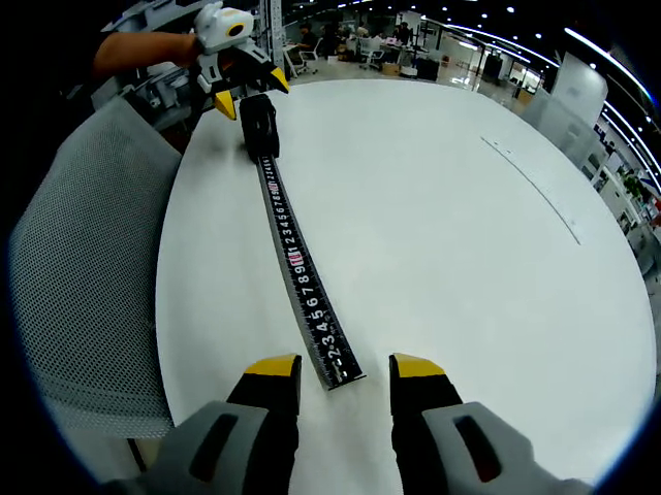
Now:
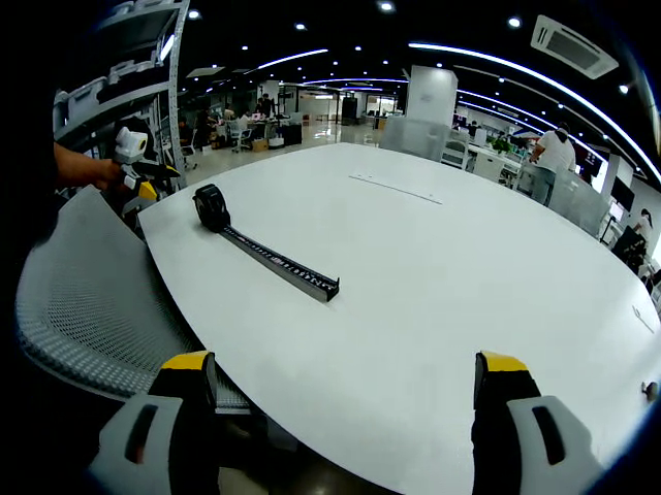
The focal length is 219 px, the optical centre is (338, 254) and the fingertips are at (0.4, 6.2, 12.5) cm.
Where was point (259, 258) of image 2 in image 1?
[271, 218]
